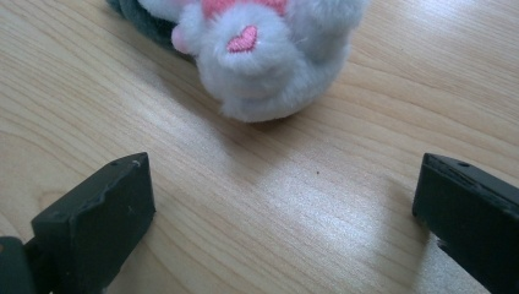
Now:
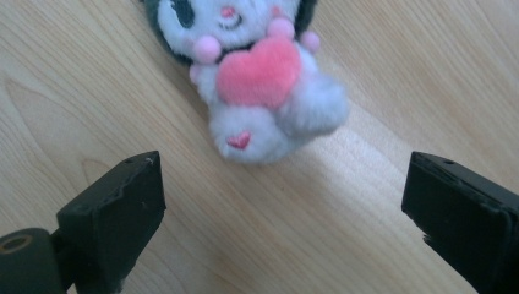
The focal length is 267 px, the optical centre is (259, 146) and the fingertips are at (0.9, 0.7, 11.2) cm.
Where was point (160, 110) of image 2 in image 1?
[144, 117]
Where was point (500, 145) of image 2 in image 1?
out of view
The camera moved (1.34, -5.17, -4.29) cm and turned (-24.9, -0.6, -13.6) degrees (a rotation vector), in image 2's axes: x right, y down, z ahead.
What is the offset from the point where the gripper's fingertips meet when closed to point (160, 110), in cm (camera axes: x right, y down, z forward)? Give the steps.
Match in image 1: (144, 117)
Lens distortion: small
Without the rotation = (144, 117) rotated by (24.9, 0.6, 13.6) degrees = (153, -47)
Shift in y = -47 − 110 = -157 px
Pixels from centre = -47 − 146 = -193 px
Depth = (focal length × move down − pixels from centre × move ahead) ÷ shift = (267 × (-5.17) − (-193) × (-4.29)) ÷ (-157) = (-1380.39 − 827.97) ÷ (-157) = -2208.36 ÷ (-157) = 14.1 cm
Right of the camera = (x − centre x) × depth ÷ focal length = (160 − 259) × 14.1 ÷ 267 = -5.2 cm
Down from the camera = (y − centre y) × depth ÷ focal length = (110 − 146) × 14.1 ÷ 267 = -1.9 cm
Offset = (right, down, depth) − fingertips = (-5.2, -1.9, 14.1) − (0.9, 0.7, 11.2) = (-6.1, -2.6, 2.9) cm
Between the fingers? no
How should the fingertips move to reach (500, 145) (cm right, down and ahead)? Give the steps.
Match in image 1: out of view, so can't triangulate
Depth by eye ≈ 14.8 cm
Right of the camera = (x − centre x) × depth ÷ focal length = (500 − 259) × 14.8 ÷ 267 = 13.4 cm
Down from the camera = (y − centre y) × depth ÷ focal length = (145 − 146) × 14.8 ÷ 267 = -0.1 cm
Offset = (right, down, depth) − fingertips = (13.4, -0.1, 14.8) − (0.9, 0.7, 11.2) = (12.5, -0.8, 3.6) cm
Between the fingers? no
